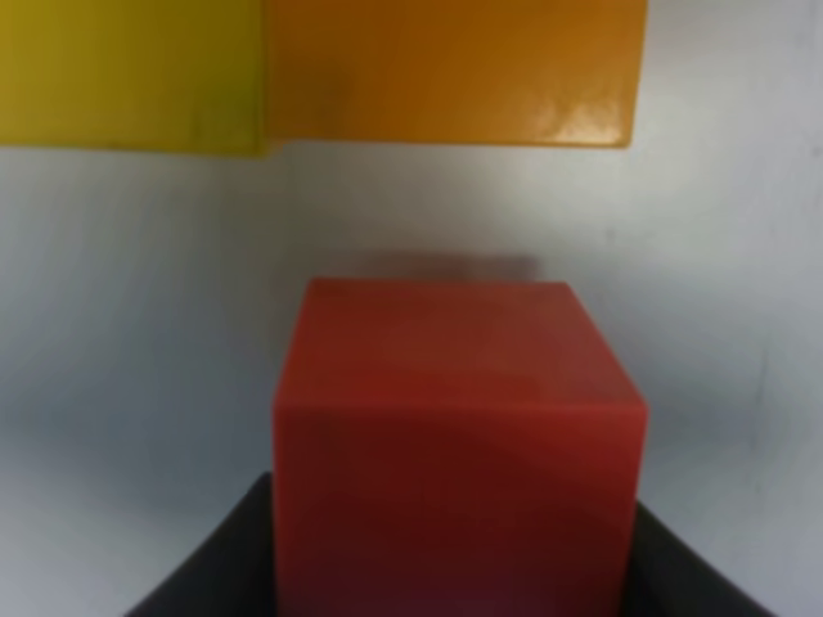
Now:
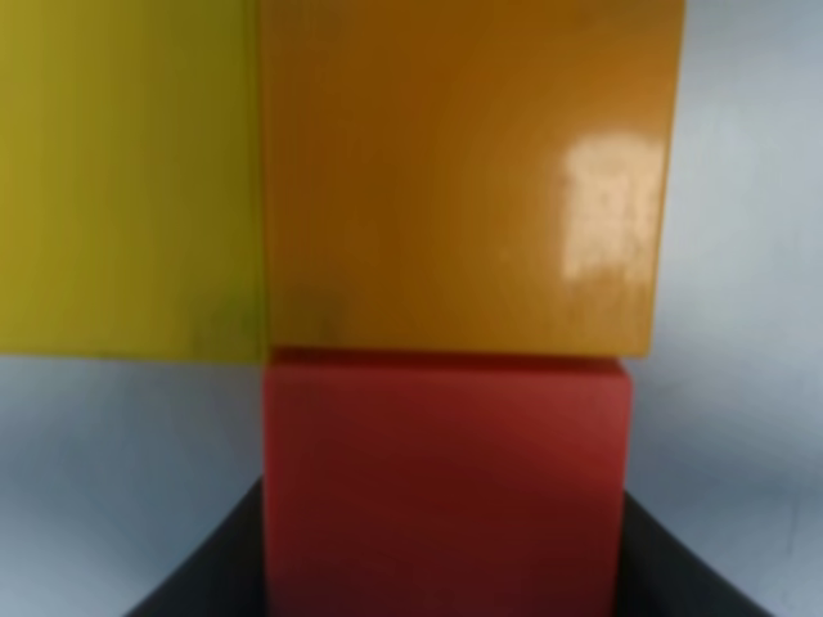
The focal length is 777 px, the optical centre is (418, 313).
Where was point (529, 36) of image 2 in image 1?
out of view
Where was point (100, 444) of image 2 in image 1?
[95, 293]
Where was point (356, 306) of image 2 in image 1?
[353, 92]
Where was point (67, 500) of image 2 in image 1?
[62, 352]
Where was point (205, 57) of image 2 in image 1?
out of view
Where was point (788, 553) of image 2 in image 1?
[756, 400]
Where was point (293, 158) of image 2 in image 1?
out of view
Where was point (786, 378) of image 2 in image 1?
[758, 225]
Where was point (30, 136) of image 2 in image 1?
out of view
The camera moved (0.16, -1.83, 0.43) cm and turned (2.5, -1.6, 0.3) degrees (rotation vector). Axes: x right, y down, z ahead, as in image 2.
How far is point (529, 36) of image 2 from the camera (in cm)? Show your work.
Same point in image 1: out of view, so can't triangulate
Depth ≈ 7.0 cm
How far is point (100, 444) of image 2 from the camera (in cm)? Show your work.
Same point in image 1: (95, 293)
Lens distortion: small
With the camera's turn undone = (95, 293) rotated by (-2.5, 1.6, -0.3) degrees = (120, 329)
Parallax in y = 329 − 444 = -115 px
Pixels from centre = 329 − 313 = 16 px
Depth = (focal length × move down − pixels from centre × move ahead) / parallax = (777 × (-1.83) − 16 × 0.43) / (-115) = (-1421.91 − 6.88) / (-115) = -1428.79 / (-115) = 12.4 cm
